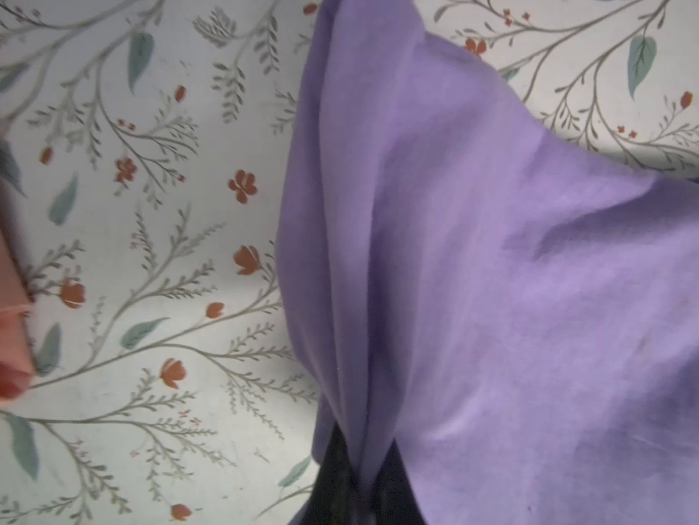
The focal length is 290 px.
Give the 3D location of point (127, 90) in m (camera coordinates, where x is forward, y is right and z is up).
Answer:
(0.176, -0.129, 0.094)

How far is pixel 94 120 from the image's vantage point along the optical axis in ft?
0.583

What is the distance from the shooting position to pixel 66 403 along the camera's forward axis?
6.98 inches

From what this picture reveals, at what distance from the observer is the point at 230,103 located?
17.2cm

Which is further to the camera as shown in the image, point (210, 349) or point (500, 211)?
point (210, 349)

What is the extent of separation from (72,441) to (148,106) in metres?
0.188

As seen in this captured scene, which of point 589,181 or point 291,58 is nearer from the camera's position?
point 589,181

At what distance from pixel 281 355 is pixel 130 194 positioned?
12.4cm

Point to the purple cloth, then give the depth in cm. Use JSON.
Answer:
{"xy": [529, 295], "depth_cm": 13.2}

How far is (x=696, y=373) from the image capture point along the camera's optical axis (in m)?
0.125

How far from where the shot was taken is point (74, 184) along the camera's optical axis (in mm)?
178

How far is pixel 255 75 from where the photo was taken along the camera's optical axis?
171 millimetres

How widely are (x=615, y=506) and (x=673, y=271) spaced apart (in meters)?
0.103

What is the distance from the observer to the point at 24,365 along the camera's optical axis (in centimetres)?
17.2

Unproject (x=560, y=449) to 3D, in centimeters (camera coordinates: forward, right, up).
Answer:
(12.5, 9.2, -7.6)

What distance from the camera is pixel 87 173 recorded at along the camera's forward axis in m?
0.178

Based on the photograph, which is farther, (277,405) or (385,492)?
(277,405)

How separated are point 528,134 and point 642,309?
3.73 inches
